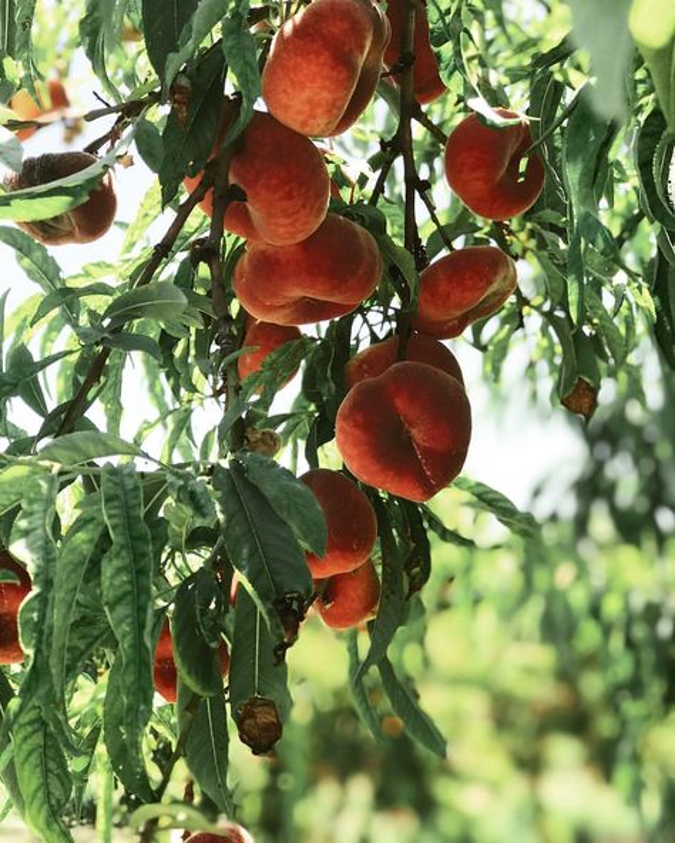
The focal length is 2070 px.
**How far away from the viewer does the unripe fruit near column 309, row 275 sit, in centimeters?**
97.2 cm.

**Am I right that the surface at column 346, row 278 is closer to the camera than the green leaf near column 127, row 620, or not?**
No.

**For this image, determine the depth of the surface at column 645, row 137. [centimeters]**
80.8 cm.

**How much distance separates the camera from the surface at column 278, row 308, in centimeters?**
100.4 cm.

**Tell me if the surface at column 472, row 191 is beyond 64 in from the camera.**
No.

